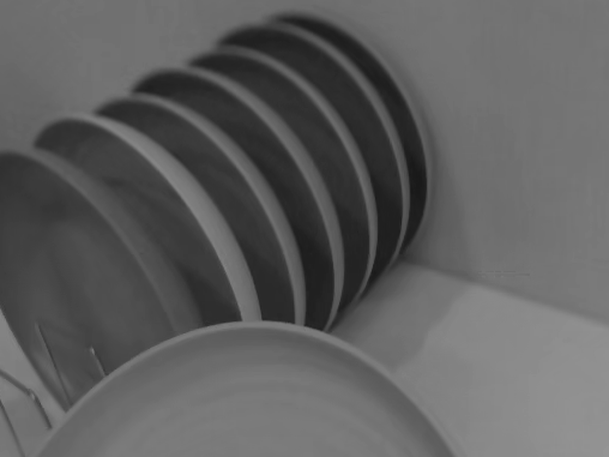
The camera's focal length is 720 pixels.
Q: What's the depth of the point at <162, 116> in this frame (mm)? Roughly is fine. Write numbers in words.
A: Three hundred ninety-one millimetres.
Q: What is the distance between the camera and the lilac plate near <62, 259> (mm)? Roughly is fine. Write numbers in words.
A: Four hundred twenty-six millimetres.
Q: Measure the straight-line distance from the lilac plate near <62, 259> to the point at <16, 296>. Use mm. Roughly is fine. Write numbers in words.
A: Sixty millimetres.
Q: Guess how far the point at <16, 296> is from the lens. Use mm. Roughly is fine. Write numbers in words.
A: Four hundred sixty-three millimetres.
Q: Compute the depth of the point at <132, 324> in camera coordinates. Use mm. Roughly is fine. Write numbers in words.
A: Four hundred nine millimetres.
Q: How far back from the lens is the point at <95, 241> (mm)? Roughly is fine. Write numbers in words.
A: Three hundred ninety-two millimetres.
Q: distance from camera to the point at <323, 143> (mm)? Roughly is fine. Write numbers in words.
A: Four hundred seventeen millimetres.
